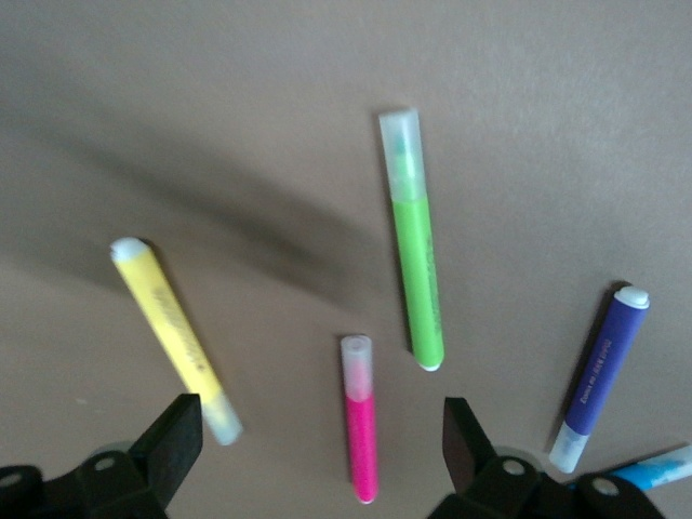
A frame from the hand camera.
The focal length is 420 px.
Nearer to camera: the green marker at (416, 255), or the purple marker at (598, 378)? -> the green marker
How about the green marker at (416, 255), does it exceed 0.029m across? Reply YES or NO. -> NO
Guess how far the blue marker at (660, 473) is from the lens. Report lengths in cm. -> 27cm
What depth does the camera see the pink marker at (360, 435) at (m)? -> 0.24m
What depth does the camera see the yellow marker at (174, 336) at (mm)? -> 207mm
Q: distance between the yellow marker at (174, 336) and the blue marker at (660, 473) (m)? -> 0.31m
